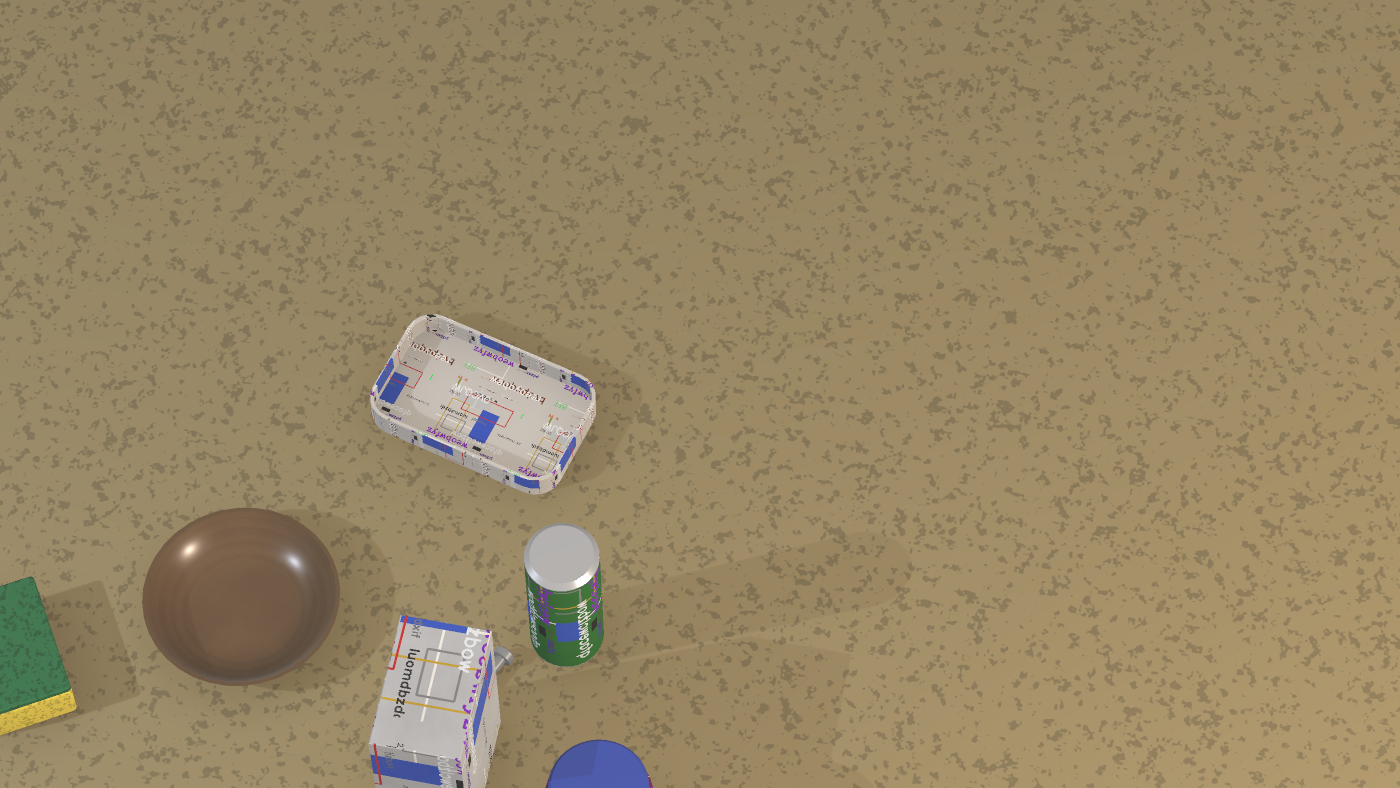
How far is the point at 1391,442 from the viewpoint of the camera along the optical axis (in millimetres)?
3410

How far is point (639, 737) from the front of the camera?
3.30 metres

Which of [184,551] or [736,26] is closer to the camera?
[184,551]

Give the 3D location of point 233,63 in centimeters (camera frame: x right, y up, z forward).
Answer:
(-36.0, 25.5, 356.9)

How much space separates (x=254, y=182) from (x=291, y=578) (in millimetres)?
340

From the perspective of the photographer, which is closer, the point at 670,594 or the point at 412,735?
the point at 412,735

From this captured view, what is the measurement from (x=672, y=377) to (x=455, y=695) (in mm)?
390

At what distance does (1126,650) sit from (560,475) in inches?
17.03

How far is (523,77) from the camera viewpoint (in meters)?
3.56

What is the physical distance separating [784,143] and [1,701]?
29.14 inches

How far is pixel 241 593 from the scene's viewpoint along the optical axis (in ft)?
10.99

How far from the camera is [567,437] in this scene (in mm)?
3411

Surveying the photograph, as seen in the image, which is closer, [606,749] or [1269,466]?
[606,749]

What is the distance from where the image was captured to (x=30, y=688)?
10.751 ft

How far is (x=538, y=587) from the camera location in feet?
10.56

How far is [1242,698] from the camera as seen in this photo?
10.869 ft

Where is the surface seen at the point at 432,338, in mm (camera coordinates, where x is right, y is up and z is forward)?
(-200, 41, 3451)
